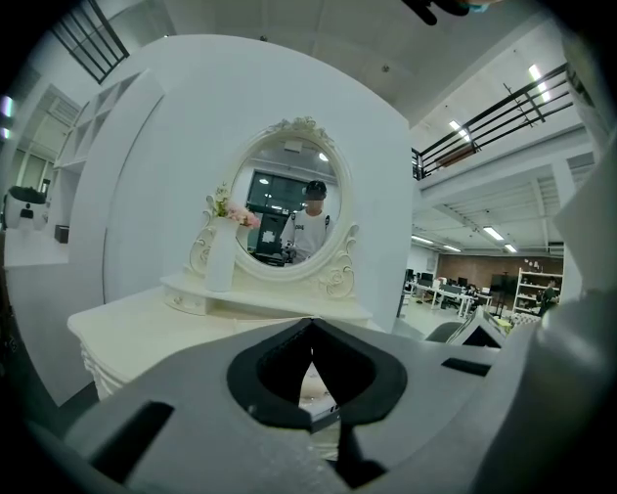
[request] Please verify whether the lens is less than 700 cm from the point at (408,322).
[reply] yep
[request] which is nearer, the point at (429,165) or the point at (281,117)
[reply] the point at (281,117)
[request] Determine the distance from the point at (357,216) to the point at (281,117). [centimetres] Roughly is fine.
[reply] 57 cm
[request] Now find how far the point at (271,348) is from the point at (424,245). [centimetres] Roughly is fine.
[reply] 678 cm
